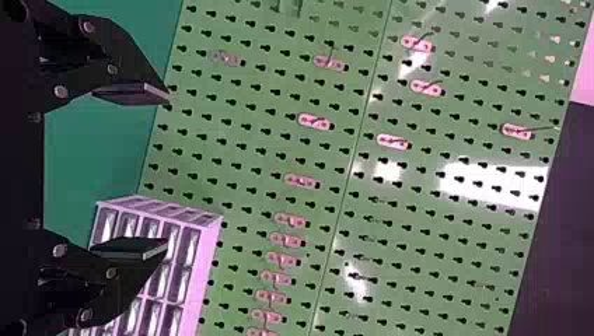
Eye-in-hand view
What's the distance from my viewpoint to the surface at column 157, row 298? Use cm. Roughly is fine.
Maybe 59 centimeters.
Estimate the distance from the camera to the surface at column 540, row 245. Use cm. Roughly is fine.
I'd estimate 82 centimeters.
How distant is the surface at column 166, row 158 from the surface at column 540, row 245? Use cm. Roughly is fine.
102 centimeters or so.
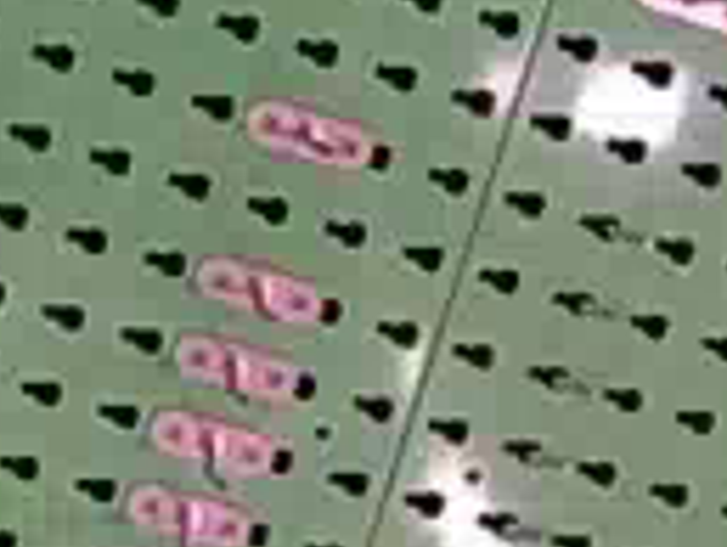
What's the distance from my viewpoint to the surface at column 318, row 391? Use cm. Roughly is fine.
Maybe 76 centimeters.
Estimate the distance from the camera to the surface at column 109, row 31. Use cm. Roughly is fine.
I'd estimate 71 centimeters.
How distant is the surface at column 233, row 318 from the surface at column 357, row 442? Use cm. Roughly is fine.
11 centimeters or so.
